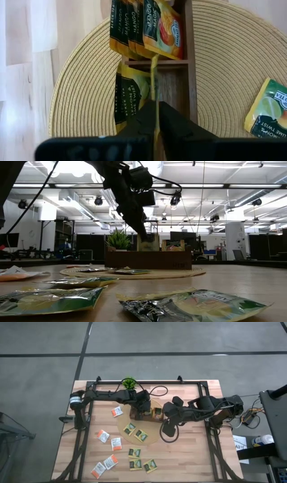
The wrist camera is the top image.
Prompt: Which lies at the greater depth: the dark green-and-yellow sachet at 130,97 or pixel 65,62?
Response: pixel 65,62

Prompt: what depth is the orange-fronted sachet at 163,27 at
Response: around 0.15 meters

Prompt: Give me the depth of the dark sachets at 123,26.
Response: around 0.14 meters

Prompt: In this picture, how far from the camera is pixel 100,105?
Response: around 0.20 meters

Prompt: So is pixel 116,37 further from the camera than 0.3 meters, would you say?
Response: no

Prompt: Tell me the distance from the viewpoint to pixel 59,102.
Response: around 0.21 meters

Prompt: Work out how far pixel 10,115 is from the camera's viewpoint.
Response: around 0.21 meters

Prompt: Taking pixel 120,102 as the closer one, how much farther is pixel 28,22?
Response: around 0.11 meters

